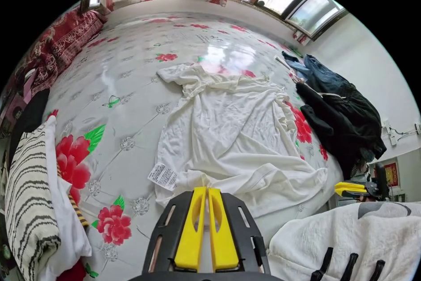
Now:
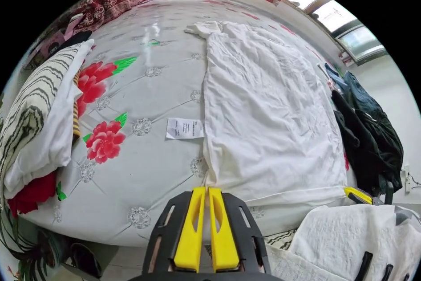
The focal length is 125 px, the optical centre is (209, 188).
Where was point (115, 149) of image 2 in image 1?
[127, 230]
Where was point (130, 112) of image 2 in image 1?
[124, 194]
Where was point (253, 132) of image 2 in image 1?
[232, 176]
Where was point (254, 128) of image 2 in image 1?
[232, 171]
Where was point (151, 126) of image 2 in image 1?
[147, 203]
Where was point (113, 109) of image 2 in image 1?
[108, 194]
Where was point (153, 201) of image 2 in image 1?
hidden
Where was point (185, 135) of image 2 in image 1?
hidden
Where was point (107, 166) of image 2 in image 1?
[126, 246]
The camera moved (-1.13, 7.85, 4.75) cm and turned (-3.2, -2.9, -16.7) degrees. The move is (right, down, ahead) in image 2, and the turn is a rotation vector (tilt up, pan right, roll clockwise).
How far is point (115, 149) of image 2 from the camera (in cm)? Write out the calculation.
In image 1: (127, 230)
Lens distortion: too large to triangulate
Depth by eye: about 14.9 cm
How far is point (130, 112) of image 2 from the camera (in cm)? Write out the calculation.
In image 1: (124, 194)
Lens distortion: too large to triangulate
Depth by eye: about 15.5 cm
